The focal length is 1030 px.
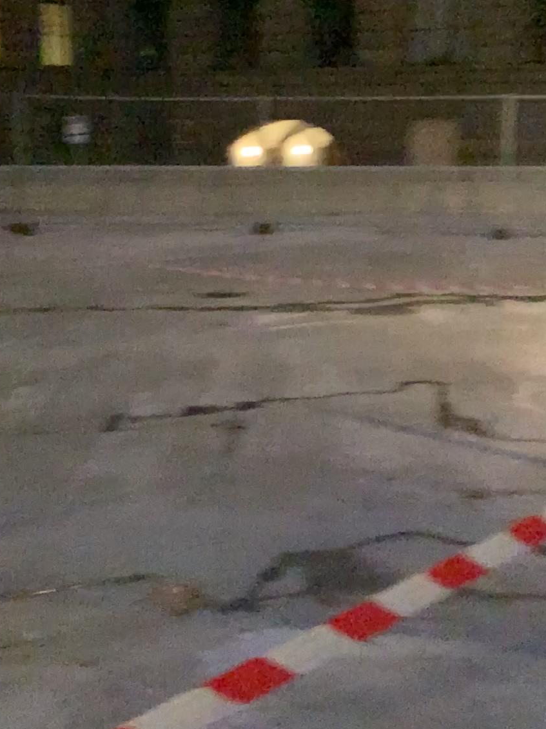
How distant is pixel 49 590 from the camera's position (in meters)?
3.67

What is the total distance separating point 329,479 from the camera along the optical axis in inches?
186

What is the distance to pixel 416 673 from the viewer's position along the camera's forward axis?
3.04 meters

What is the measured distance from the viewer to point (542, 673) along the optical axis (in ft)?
9.91

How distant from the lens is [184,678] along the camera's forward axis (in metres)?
3.06

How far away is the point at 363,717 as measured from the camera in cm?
283

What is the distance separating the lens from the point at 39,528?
14.0 feet

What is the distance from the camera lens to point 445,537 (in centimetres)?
412

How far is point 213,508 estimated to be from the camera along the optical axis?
4412mm
